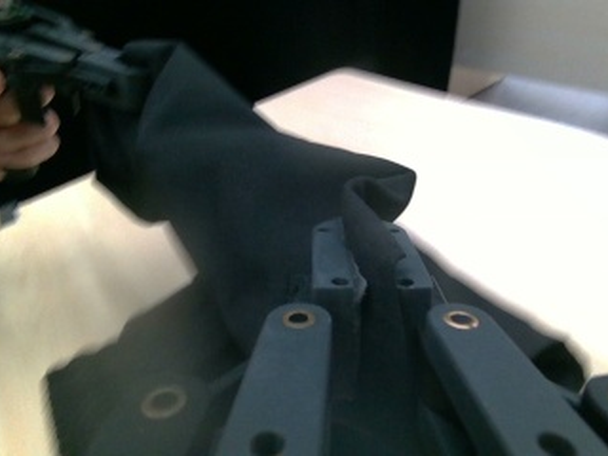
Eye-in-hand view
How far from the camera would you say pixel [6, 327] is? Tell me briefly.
Looking through the camera, pixel [6, 327] is about 34.5 centimetres away.
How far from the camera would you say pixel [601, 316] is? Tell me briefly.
Looking through the camera, pixel [601, 316] is about 25.9 centimetres away.
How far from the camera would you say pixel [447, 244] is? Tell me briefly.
Looking through the camera, pixel [447, 244] is about 33.5 centimetres away.
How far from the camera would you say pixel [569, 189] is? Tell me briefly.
Looking through the camera, pixel [569, 189] is about 36.1 centimetres away.
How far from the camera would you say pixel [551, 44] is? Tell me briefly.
Looking through the camera, pixel [551, 44] is about 139.9 centimetres away.
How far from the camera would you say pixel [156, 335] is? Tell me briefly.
Looking through the camera, pixel [156, 335] is about 28.8 centimetres away.
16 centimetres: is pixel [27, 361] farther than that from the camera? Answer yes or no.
Yes.
